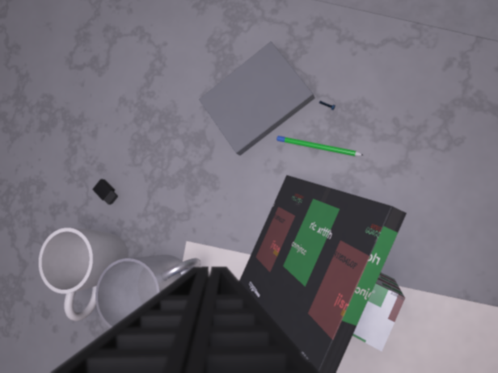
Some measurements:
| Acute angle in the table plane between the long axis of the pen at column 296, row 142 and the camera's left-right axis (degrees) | 15 deg |
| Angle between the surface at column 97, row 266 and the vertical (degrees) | 1 deg |
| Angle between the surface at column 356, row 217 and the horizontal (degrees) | 55 deg |
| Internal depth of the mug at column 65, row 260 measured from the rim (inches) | 3.1 inches |
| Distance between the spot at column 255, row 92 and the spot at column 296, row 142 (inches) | 3.4 inches |
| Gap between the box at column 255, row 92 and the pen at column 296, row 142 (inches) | 0.4 inches |
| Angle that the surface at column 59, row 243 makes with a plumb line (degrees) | 2 deg |
